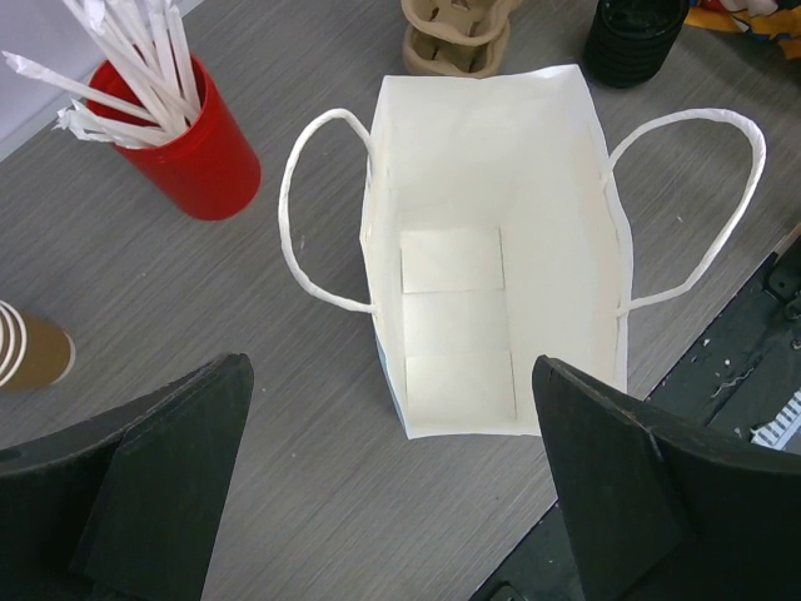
**Tell me the sideways offset of the open bag at (494, 189) relative to the end effector. (Unit: cm)**
8.9 cm right

**How far forward must the end effector still travel before its fingertips come level with the open bag at (494, 189)? (Unit: cm)**
27.6 cm

